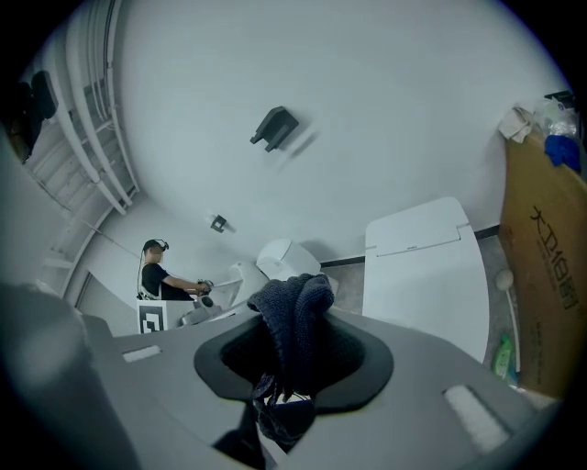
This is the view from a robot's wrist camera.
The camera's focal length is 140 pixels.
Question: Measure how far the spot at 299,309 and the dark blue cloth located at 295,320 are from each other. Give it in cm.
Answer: 0.8 centimeters

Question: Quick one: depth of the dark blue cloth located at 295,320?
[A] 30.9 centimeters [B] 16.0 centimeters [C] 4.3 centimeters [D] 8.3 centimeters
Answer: D

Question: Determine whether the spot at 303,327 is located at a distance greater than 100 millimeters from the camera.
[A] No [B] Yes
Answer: A

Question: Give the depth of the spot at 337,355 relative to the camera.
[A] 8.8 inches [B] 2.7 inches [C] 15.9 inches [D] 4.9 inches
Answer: B

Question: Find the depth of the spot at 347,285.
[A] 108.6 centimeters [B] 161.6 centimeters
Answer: A

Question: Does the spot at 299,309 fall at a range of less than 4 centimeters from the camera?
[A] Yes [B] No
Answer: B

